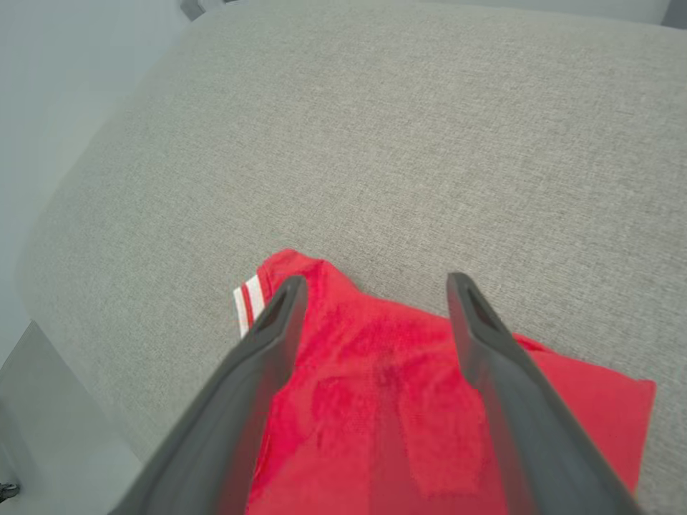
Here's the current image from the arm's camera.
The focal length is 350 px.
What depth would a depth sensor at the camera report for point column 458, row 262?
Around 8.2in
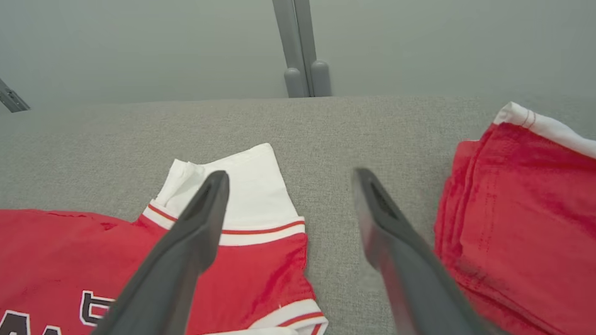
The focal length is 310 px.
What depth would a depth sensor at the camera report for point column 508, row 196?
Around 8.7in
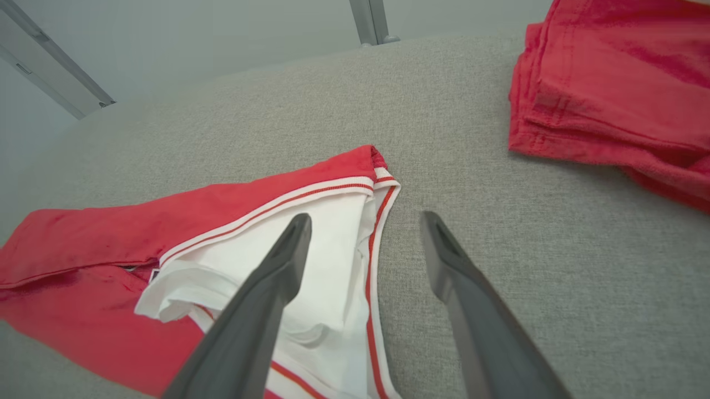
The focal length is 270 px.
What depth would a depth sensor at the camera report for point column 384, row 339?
Around 5.8in
